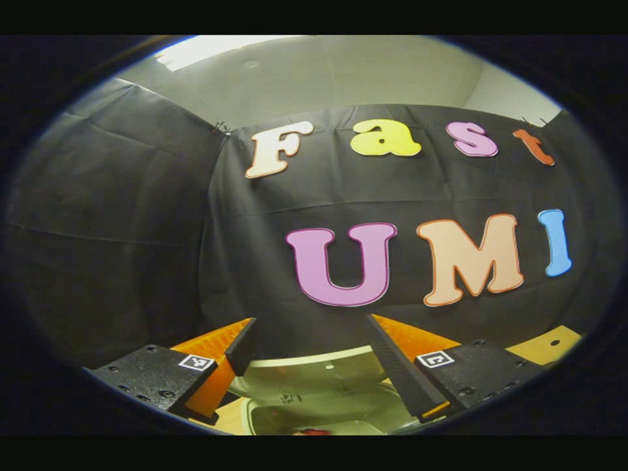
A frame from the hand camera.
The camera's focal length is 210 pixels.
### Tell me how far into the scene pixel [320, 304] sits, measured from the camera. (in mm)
595 millimeters.

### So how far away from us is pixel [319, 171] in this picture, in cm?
64.3 centimeters.

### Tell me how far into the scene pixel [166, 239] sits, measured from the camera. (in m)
0.520 meters.

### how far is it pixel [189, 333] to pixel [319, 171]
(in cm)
78.6 centimeters.

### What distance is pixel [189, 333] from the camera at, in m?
0.557 meters.

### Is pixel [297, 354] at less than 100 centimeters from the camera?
Yes.

